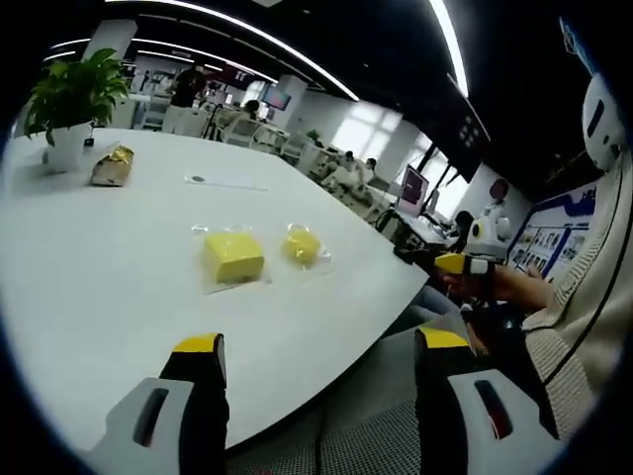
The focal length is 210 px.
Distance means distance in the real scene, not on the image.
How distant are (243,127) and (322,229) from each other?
8.602 feet

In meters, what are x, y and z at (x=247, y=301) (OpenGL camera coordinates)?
(-0.110, -0.096, -0.291)

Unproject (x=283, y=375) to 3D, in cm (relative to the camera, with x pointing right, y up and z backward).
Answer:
(-4.6, -17.1, -21.6)

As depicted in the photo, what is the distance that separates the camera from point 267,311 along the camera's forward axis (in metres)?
0.29

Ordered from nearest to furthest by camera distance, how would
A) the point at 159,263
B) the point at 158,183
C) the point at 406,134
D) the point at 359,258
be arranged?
the point at 159,263, the point at 158,183, the point at 359,258, the point at 406,134

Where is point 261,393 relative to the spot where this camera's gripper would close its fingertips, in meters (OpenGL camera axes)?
(-0.065, -0.126, -0.058)

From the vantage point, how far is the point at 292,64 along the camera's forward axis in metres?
4.32

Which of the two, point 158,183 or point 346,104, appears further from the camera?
point 346,104

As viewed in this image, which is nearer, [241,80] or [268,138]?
[241,80]

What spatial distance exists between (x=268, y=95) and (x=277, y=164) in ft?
9.70

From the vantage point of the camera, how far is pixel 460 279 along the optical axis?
0.32m

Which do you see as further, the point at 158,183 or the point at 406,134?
the point at 406,134

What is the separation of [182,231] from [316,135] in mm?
4871

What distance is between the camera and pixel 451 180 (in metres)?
1.75

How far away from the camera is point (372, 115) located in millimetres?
4825

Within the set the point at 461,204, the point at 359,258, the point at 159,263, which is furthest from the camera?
the point at 461,204

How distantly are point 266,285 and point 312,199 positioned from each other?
58.5cm

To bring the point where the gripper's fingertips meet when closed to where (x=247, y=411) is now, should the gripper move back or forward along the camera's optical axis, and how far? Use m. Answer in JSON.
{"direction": "forward", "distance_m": 0.031}

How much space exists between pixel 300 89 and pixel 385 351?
7.32 metres

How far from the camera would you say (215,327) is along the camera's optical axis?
22.7 centimetres

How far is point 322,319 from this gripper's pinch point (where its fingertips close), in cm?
22.8

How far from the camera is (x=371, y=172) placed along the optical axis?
4.07 meters

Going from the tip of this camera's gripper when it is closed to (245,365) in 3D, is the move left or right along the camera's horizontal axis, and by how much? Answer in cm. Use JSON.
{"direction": "left", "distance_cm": 8.7}

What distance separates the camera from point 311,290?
38.5 centimetres

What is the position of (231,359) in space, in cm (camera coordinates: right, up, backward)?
(-10.5, -14.5, -20.2)

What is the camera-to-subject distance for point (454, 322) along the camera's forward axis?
261 mm

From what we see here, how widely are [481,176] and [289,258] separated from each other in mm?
4885
